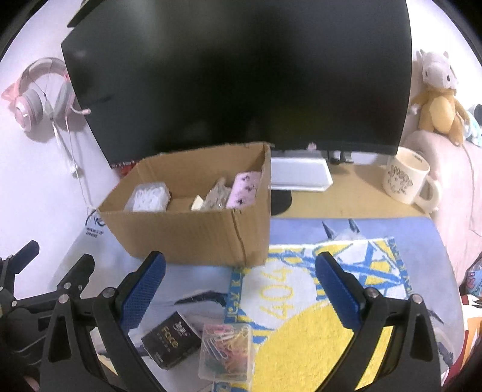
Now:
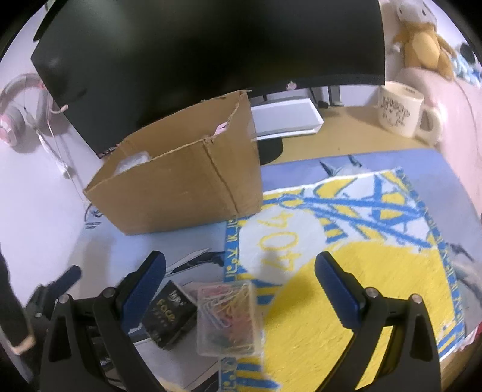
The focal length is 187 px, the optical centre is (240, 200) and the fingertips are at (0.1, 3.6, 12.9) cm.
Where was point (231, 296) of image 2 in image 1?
[232, 335]
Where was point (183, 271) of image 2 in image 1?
[188, 304]
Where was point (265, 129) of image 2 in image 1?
[278, 180]
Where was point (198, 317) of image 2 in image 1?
[201, 348]
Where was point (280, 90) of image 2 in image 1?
[299, 147]
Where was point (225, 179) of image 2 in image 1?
[243, 240]
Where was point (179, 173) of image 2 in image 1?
[203, 226]
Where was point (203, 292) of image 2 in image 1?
[208, 328]
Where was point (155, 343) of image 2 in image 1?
[156, 362]
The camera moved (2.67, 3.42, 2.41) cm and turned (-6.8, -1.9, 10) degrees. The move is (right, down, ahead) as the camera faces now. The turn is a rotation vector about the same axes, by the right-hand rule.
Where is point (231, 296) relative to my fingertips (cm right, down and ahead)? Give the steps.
Match in image 1: (232, 335)
Lens distortion: too large to triangulate
Depth ≈ 14.0 cm
Right of the camera ≈ -0.7 cm
Down from the camera ≈ 7.9 cm
Offset = (right, down, depth) - fingertips = (-0.7, 7.9, 14.0) - (0.1, 3.6, 12.9) = (-0.8, 4.3, 1.1) cm
Between the fingers? no
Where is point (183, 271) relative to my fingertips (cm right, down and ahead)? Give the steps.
Match in image 1: (188, 304)
Lens distortion: large, but it mostly cancels out here
Without the rotation = (188, 304) rotated by (6.8, 1.9, -10) degrees = (213, 282)
Shift in x = 213 - 183 = 30 px
Pixels from centre = 213 - 240 = -27 px
Depth = (focal length × move right - pixels from centre × move ahead) / shift = (187 × 2.67 - (-27) × 2.41) / 30 = (499.29 - (-65.07)) / 30 = 564.36 / 30 = 18.8 cm
Right of the camera ≈ -6.2 cm
Down from the camera ≈ 7.8 cm
Offset = (right, down, depth) - fingertips = (-6.2, 7.8, 18.8) - (0.1, 3.6, 12.9) = (-6.3, 4.2, 5.9) cm
Between the fingers? no
